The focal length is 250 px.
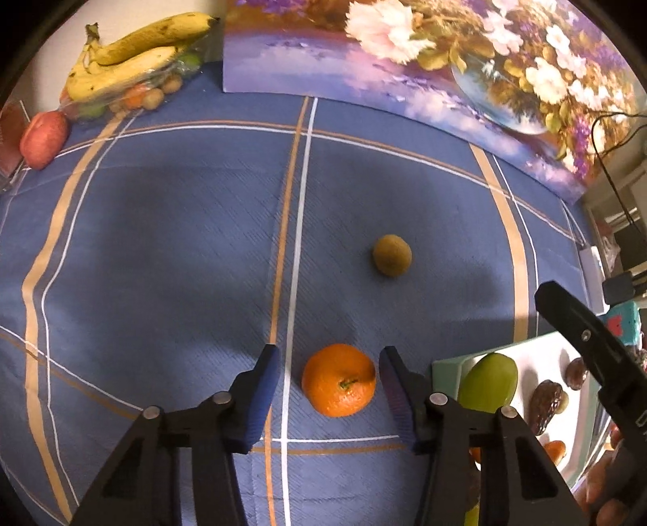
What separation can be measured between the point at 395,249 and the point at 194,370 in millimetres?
137

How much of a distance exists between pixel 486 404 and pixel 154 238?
23.5cm

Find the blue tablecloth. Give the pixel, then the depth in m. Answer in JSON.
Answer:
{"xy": [162, 243], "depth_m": 0.134}

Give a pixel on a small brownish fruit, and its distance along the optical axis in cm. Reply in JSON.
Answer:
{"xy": [391, 255], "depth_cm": 14.2}

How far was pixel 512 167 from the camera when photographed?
0.24 m

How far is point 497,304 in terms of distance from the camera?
0.17m

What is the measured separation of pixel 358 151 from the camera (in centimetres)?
18.3

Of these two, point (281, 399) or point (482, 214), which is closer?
point (281, 399)

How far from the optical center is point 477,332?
0.527 feet

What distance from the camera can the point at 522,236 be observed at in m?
0.20

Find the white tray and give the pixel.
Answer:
(538, 356)

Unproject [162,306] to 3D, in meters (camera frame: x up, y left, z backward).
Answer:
(-0.013, 0.099, -0.125)

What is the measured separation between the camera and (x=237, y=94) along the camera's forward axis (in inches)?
7.27

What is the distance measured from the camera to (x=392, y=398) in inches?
3.69

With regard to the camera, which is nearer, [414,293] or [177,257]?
[177,257]

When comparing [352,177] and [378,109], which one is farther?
[378,109]

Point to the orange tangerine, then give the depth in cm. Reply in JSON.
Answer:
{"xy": [339, 379], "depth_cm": 11.0}

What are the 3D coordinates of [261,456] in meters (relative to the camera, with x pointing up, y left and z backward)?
(-0.100, 0.038, -0.116)

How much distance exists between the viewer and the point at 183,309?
128mm

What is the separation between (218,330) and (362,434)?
4.15 inches

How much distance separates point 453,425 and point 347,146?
0.659 ft
